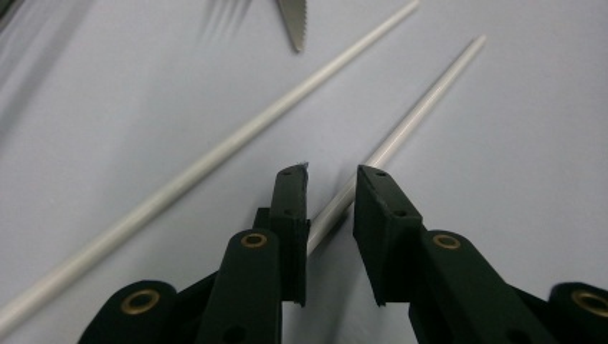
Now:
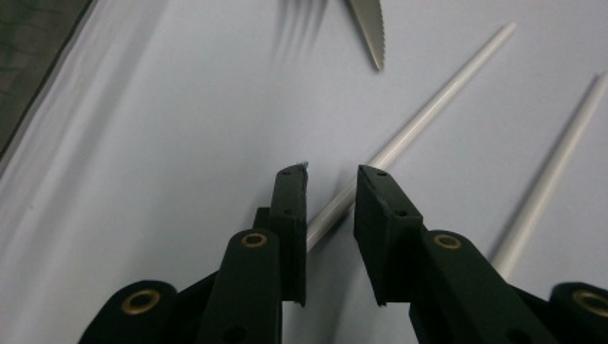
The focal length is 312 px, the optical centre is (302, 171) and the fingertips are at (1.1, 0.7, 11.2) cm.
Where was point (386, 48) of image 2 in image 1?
[307, 31]
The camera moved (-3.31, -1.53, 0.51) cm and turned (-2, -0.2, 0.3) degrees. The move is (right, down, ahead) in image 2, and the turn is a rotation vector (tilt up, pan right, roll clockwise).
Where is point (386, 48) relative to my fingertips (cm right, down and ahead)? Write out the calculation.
Match in image 1: (307, 31)
Lens distortion: small
With the camera's turn undone = (307, 31) rotated by (2, 0.2, -0.3) degrees = (307, 18)
Parallax in x = 307 - 386 = -79 px
Pixels from centre = 307 - 302 = 5 px
Depth = (focal length * move right - pixels from centre * move ahead) / parallax = (312 * (-3.31) - 5 * 0.51) / (-79) = (-1032.72 - 2.55) / (-79) = -1035.27 / (-79) = 13.1 cm
Right of the camera = (x - centre x) * depth / focal length = (386 - 302) * 13.1 / 312 = 3.5 cm
Down from the camera = (y - centre y) * depth / focal length = (48 - 171) * 13.1 / 312 = -5.2 cm
Offset = (right, down, depth) - fingertips = (3.5, -5.2, 13.1) - (1.1, 0.7, 11.2) = (2.4, -5.9, 1.9) cm
Between the fingers? no
